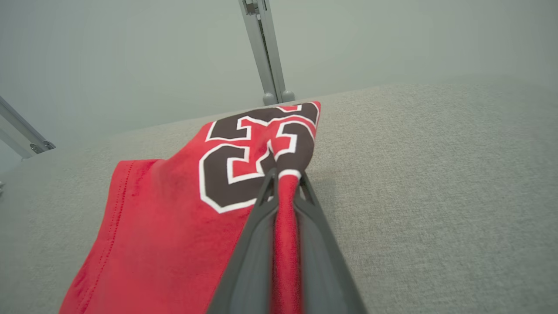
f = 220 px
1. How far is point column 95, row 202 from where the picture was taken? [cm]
Looks like 26.4 centimeters.
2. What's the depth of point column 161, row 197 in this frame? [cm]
Its depth is about 16.2 centimeters.
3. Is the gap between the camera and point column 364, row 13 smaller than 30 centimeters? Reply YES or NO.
NO
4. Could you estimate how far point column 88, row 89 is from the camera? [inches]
Approximately 28.6 inches.
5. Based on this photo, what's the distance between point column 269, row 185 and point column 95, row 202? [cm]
Close to 29.1 centimeters.
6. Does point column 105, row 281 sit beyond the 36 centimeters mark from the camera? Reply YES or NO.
NO
